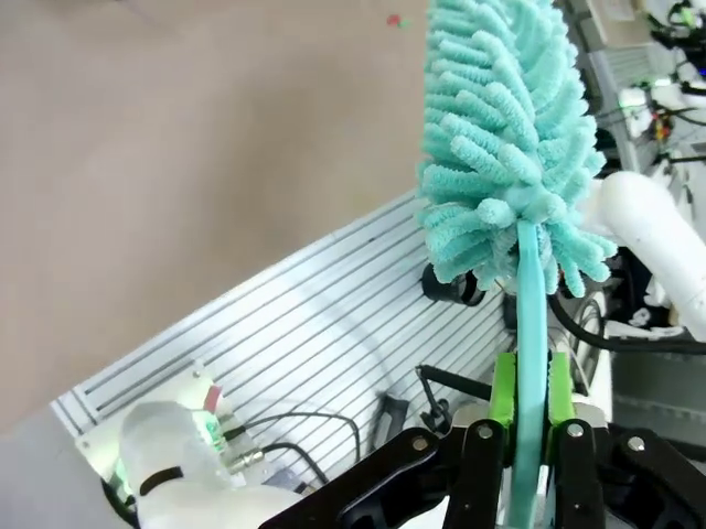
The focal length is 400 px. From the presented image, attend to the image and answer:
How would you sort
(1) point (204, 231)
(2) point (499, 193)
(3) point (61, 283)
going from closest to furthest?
(2) point (499, 193) → (3) point (61, 283) → (1) point (204, 231)

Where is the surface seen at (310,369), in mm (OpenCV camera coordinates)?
(-69, 114, 527)

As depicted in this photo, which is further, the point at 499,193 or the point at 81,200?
the point at 81,200

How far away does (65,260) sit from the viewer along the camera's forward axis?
12.53 inches

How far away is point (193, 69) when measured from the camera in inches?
16.11

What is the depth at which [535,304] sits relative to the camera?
0.128m

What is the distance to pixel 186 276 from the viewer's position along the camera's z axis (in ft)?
1.380

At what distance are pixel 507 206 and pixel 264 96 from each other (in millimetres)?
452

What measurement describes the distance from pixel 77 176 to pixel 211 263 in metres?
0.185

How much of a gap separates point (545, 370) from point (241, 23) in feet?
1.829

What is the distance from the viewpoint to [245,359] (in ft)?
1.588

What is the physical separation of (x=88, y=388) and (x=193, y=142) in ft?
1.004

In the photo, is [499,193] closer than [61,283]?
Yes

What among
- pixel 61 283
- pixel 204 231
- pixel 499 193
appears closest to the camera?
pixel 499 193

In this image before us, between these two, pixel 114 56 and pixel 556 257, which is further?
pixel 114 56

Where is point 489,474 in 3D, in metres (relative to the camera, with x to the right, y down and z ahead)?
(0.031, 0.046, 0.086)

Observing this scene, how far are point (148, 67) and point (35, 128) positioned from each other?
15.0cm

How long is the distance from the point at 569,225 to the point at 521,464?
94 mm

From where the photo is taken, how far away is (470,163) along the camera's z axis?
0.141 metres

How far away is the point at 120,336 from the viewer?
0.361 metres

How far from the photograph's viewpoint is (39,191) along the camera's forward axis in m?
0.293

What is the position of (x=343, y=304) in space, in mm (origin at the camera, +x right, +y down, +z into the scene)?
(-25, 28, 563)

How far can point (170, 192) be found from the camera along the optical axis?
401 mm
